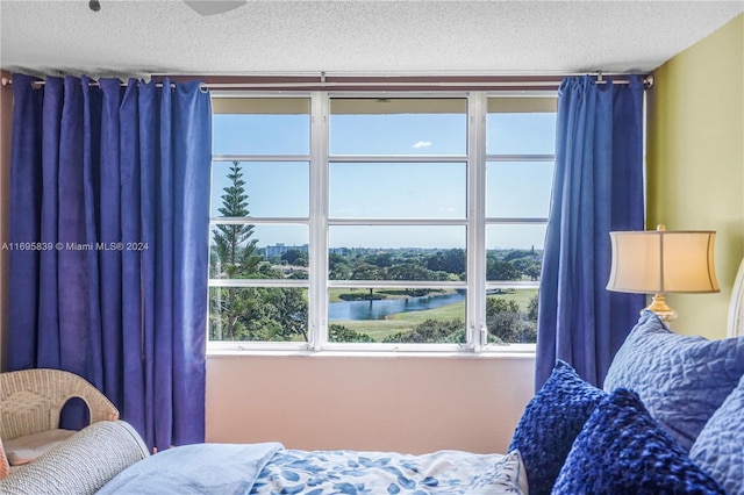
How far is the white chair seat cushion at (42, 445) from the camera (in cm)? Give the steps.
Edge pixels: (5, 452), (76, 432)
Real size ≈ 37.1 cm
Size in pixels = sqrt((76 - 5)^2 + (452 - 432)^2) = 74 px
Focal length ≈ 490 px
Depth = focal length * real size / size in pixels = 490 * 37.1 / 74 = 245.7 cm
